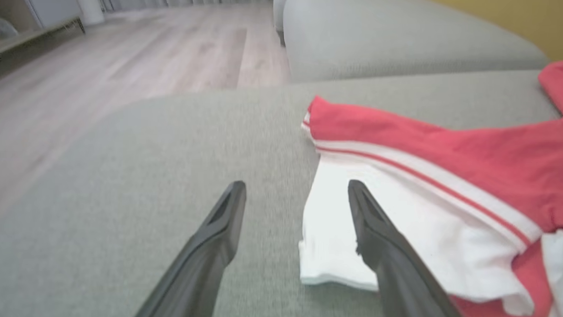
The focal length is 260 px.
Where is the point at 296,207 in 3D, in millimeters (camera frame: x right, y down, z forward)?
(11, 36, 186)

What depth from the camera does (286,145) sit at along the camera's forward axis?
245 mm

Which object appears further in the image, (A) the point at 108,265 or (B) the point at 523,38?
(B) the point at 523,38

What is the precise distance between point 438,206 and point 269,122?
0.598ft

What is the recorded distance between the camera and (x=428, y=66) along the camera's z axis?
50.9 centimetres

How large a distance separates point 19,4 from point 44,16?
15.0cm

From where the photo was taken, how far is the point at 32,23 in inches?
72.75

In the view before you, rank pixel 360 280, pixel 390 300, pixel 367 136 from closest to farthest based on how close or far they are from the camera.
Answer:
pixel 390 300 < pixel 360 280 < pixel 367 136

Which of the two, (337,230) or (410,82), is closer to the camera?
(337,230)

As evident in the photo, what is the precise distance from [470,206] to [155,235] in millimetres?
207

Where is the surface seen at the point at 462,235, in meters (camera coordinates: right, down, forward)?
(0.107, 0.045, 0.141)

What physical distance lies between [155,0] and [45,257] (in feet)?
12.340

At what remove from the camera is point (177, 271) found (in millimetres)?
64

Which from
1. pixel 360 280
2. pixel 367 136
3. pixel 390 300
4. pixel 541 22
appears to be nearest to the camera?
pixel 390 300

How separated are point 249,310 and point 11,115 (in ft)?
5.413

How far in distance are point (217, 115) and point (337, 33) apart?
47.3cm

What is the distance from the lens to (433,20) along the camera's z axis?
65.4cm

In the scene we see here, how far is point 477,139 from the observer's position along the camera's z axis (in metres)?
0.178

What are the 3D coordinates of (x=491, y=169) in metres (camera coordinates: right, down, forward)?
(0.146, 0.007, 0.167)

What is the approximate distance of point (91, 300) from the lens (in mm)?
152

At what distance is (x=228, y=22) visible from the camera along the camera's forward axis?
7.647 feet

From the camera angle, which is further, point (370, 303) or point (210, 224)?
point (370, 303)

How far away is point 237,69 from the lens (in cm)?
144.4
